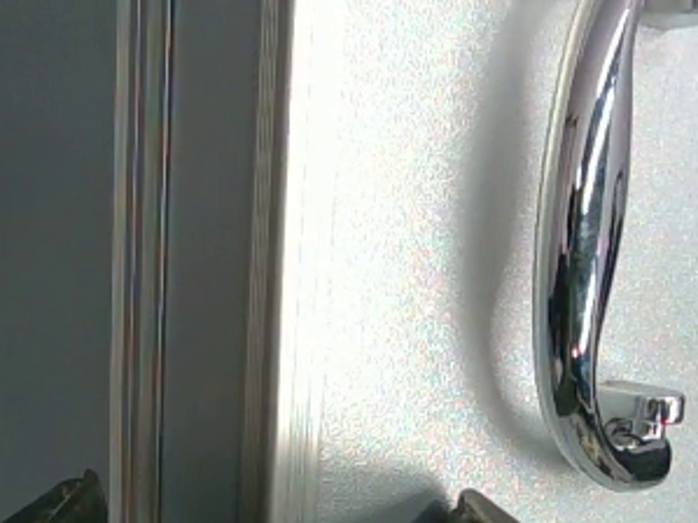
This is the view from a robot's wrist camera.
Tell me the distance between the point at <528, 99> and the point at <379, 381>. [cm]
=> 5.0
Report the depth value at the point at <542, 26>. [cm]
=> 14.6
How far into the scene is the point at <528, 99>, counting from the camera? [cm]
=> 14.6
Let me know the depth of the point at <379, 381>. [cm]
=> 13.1
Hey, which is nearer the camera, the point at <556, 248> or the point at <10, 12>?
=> point at <556, 248>
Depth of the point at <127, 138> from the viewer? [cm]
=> 15.0
